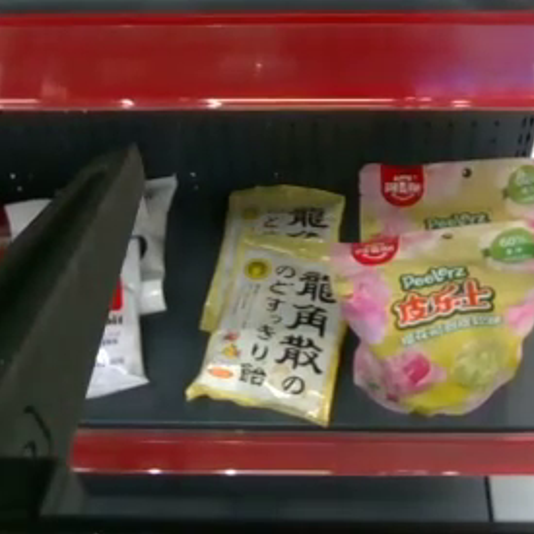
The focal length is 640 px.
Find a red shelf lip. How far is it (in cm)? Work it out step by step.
Location: (529, 61)
Opposite edges: (250, 13), (250, 106)
Size in pixels = 106 − 13 = 93 px
Real size ≈ 3.8 cm
Distance = focal length × real size ÷ size in pixels = 640 × 3.8 ÷ 93 = 26.2 cm
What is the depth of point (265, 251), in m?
0.69
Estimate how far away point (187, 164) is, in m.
0.77
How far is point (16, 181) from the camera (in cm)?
77.8
